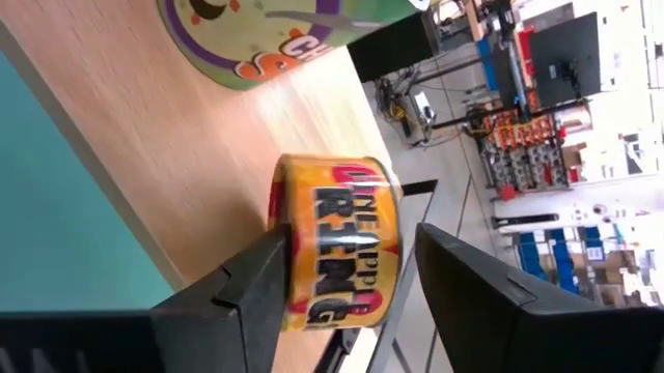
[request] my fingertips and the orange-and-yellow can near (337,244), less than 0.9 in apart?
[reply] Yep
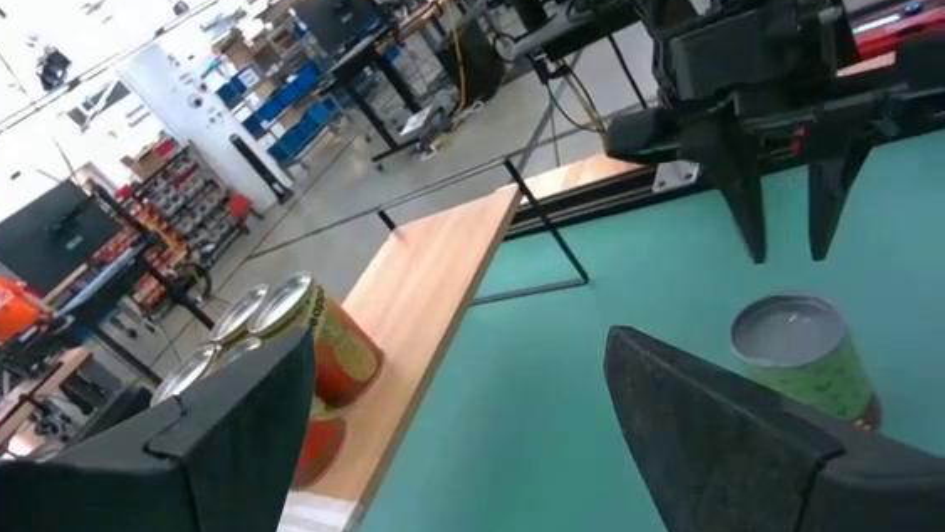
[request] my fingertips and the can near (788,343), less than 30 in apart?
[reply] Yep
